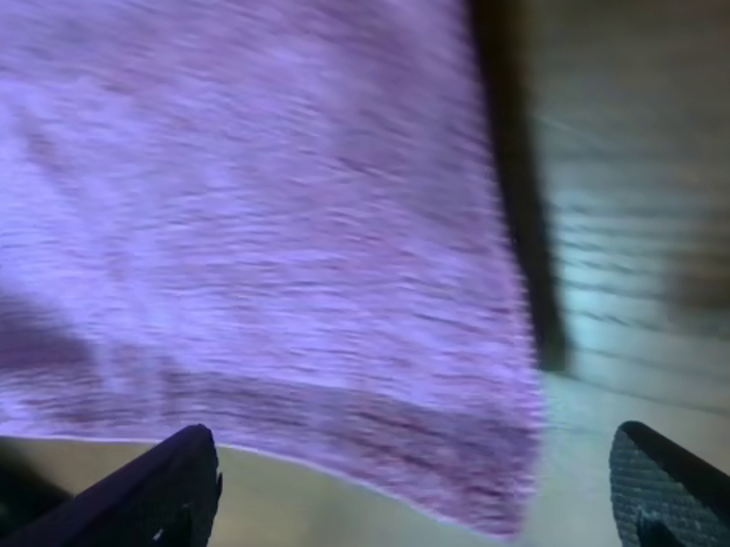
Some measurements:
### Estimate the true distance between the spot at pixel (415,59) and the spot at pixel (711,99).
5.0 centimetres.

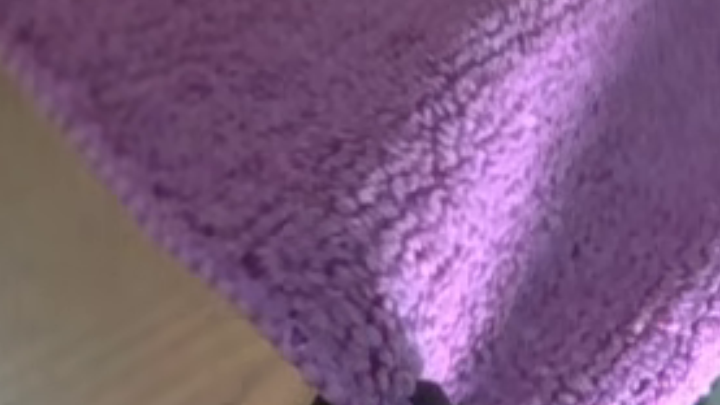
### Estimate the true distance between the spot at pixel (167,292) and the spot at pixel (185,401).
3.6 centimetres.

